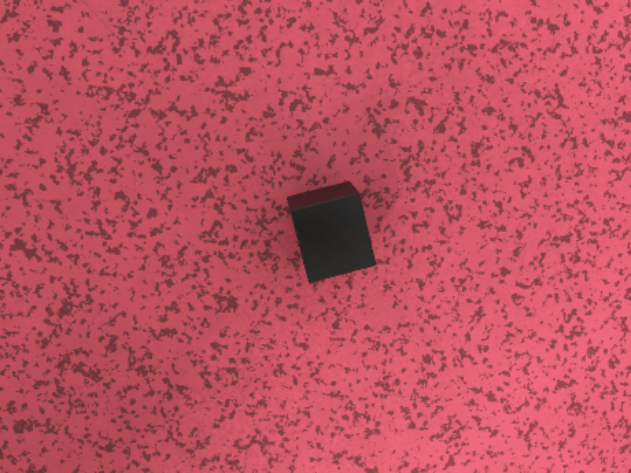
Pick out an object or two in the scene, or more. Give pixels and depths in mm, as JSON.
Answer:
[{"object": "block", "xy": [331, 231], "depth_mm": 207}]

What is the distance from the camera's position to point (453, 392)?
0.803 feet

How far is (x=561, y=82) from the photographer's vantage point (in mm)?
225

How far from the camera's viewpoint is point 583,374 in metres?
0.248

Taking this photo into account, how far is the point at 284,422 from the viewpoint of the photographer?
24.2 cm

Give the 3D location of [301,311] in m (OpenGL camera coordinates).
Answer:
(-0.004, -0.023, -0.234)

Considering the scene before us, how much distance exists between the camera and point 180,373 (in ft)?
0.771

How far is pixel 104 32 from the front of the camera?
0.692 feet

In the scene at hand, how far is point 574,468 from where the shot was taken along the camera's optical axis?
0.255 m

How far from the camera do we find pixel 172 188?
0.222 metres
